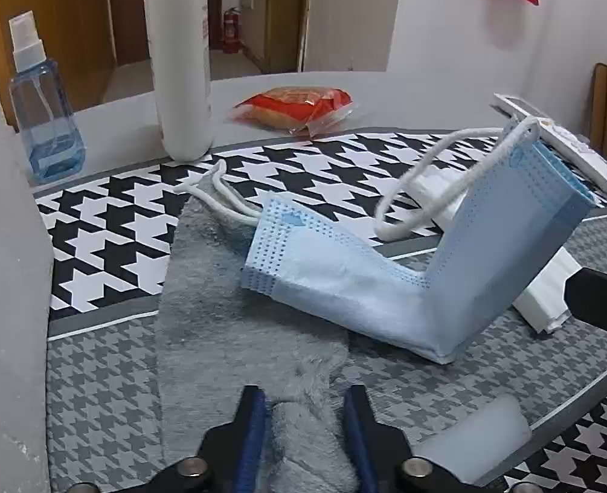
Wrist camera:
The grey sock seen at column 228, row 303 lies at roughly 5 inches from the camera.
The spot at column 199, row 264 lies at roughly 5 inches from the camera.
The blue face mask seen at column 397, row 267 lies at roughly 6 inches from the camera.
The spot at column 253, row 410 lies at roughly 4 inches from the camera.
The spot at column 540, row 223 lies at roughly 4 inches from the camera.
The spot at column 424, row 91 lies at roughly 15 inches from the camera.
